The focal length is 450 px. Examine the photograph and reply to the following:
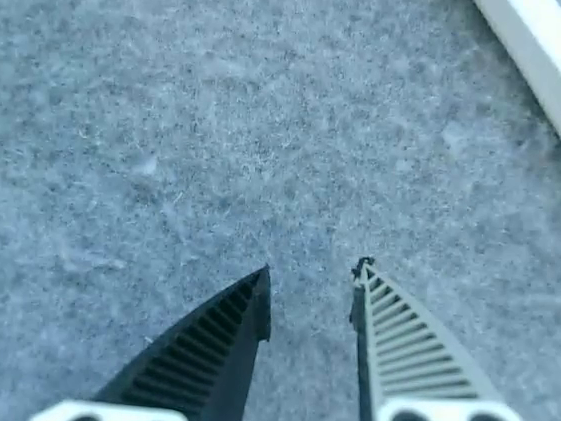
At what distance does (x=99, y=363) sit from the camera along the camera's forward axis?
139mm

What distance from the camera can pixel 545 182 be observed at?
0.15m

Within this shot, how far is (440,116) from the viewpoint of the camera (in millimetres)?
152

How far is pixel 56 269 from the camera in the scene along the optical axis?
14.3 centimetres

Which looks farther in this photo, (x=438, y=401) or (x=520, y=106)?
(x=520, y=106)

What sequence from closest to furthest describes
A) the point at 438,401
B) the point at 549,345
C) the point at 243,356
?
the point at 438,401, the point at 243,356, the point at 549,345

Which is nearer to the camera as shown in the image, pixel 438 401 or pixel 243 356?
pixel 438 401

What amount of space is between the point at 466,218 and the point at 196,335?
0.09 metres

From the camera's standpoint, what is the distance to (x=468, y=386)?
0.08m

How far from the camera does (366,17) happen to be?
6.21 inches

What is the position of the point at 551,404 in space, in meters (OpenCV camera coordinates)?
(0.082, 0.059, 0.136)

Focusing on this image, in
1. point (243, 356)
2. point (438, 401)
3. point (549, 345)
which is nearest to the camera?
point (438, 401)

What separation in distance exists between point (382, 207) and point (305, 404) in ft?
0.21

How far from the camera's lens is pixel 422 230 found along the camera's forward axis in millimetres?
145

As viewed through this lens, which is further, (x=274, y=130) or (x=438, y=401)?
(x=274, y=130)

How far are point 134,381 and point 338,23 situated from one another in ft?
0.43

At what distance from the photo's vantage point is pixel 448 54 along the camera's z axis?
0.510 ft

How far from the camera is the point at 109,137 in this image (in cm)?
15.0

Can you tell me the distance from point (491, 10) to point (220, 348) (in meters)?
0.14

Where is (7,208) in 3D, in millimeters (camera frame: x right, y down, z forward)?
(-88, -1, 147)

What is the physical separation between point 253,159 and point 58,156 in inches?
2.52

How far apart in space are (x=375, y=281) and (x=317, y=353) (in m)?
0.03

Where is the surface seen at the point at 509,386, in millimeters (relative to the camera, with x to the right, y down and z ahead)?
(69, 53, 137)
